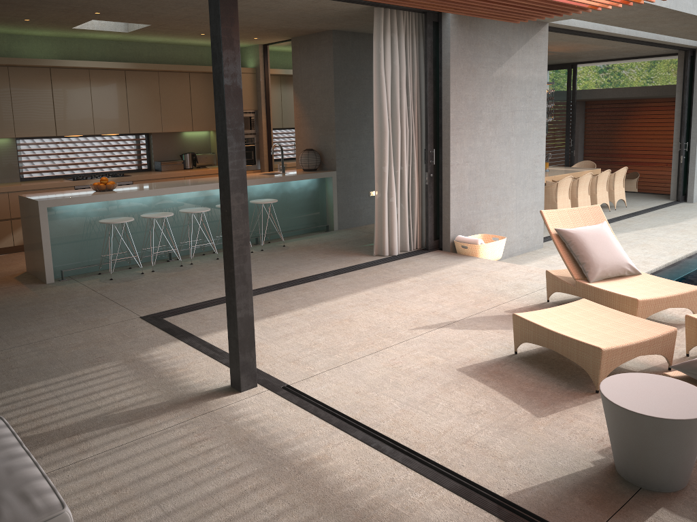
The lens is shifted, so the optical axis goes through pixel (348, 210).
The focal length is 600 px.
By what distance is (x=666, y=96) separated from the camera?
1510 cm

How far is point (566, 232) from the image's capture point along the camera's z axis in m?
5.27

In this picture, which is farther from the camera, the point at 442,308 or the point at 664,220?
the point at 664,220

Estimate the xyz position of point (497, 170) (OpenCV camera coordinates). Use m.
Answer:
(2.00, -0.53, 8.06)

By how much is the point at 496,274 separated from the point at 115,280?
4.11 metres

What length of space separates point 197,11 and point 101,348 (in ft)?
13.6

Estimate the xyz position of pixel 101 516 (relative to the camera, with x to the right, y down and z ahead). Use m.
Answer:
(-1.06, 1.32, 2.59)

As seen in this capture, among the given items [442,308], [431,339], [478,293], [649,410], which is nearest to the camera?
[649,410]

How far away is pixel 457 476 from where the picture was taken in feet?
9.29

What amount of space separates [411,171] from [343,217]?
196cm

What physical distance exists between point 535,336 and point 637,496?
1.47 m

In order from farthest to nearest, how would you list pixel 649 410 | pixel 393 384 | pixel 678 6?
pixel 678 6, pixel 393 384, pixel 649 410

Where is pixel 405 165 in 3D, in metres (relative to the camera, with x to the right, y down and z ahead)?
(0.69, -0.55, 7.34)

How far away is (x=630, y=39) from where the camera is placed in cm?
1071

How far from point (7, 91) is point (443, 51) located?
18.9 ft

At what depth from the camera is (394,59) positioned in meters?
7.12

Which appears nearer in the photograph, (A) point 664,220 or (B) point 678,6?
(B) point 678,6

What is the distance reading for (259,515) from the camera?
2.57m

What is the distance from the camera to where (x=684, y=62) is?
505 inches

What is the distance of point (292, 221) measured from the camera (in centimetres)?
876

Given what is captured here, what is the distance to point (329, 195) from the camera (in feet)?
29.7

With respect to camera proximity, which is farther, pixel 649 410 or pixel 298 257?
pixel 298 257

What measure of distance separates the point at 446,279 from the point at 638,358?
2.36 metres
